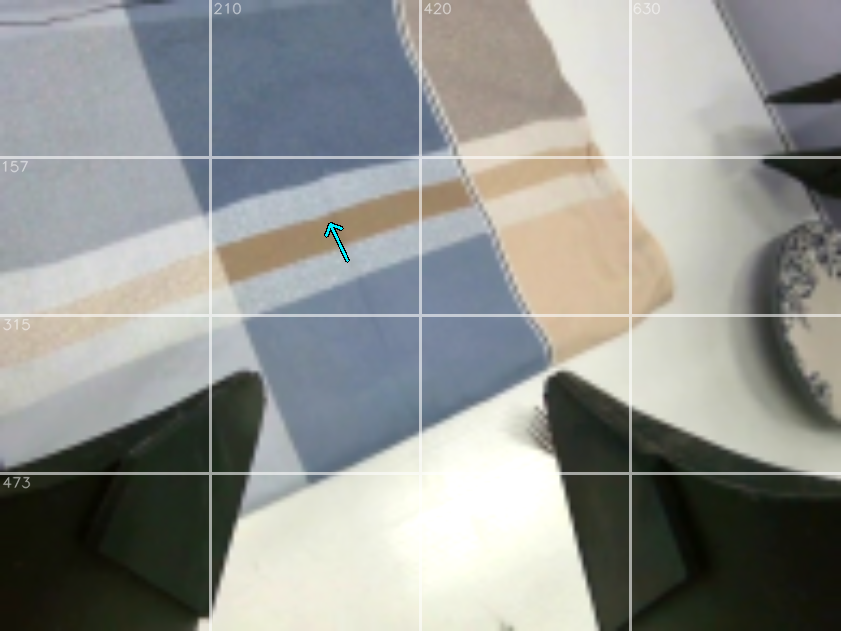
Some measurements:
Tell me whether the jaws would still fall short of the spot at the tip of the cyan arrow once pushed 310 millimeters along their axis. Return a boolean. False
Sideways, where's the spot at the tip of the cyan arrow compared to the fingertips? Left by 63 millimeters
